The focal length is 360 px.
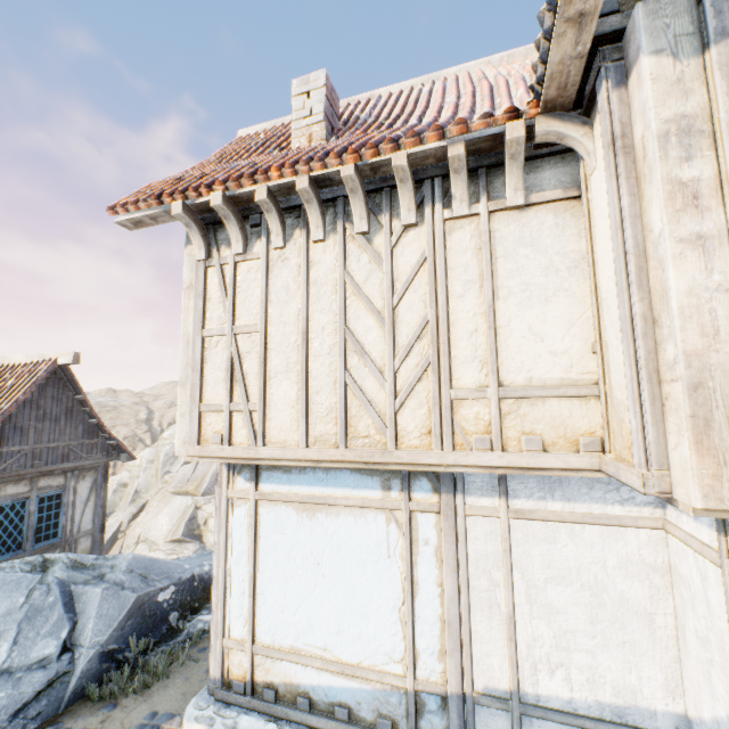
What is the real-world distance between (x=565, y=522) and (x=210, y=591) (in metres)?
8.20

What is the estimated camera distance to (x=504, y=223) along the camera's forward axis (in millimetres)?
3502

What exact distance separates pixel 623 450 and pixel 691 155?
1.88 metres

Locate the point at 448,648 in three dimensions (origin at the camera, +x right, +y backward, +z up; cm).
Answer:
(86, -375, -292)

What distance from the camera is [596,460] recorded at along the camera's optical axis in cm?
301

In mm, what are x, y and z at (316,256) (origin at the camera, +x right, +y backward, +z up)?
(-546, -4109, 1214)

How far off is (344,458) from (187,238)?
3.54 meters

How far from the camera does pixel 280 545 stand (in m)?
4.50

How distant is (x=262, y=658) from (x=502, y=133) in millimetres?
6234

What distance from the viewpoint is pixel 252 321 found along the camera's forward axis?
4285 mm

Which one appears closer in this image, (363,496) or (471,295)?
(471,295)

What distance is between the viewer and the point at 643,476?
219 cm

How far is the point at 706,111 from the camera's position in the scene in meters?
2.08

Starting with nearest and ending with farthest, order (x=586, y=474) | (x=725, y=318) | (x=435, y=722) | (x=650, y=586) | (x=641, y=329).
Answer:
1. (x=725, y=318)
2. (x=641, y=329)
3. (x=586, y=474)
4. (x=650, y=586)
5. (x=435, y=722)

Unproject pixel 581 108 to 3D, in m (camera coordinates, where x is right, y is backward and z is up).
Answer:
(1.78, -2.98, 2.09)

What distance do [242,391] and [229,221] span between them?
1.98m

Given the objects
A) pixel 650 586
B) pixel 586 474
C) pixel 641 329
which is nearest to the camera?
pixel 641 329

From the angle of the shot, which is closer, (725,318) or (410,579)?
(725,318)

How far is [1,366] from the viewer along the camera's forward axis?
9922 millimetres

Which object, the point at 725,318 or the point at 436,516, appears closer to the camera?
the point at 725,318

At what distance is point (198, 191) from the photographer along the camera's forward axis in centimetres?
414

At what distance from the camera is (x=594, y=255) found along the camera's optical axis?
3.00 m

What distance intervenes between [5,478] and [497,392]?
1140 centimetres
